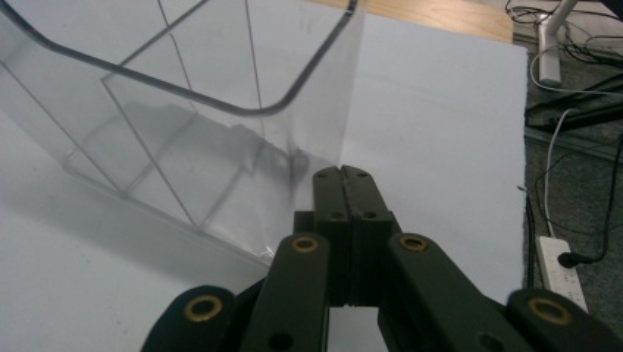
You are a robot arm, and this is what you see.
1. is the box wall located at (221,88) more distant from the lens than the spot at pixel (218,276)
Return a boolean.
true
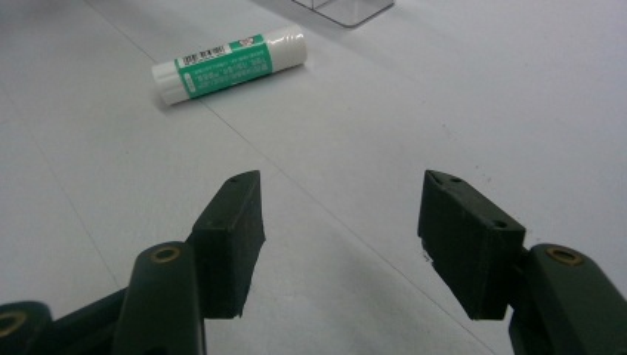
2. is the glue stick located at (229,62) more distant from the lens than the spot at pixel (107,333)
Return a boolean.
true
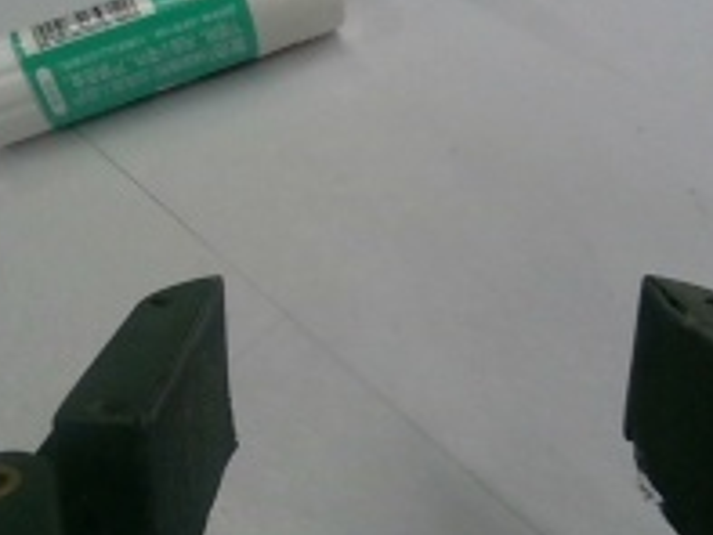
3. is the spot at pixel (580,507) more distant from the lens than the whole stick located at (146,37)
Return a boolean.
false
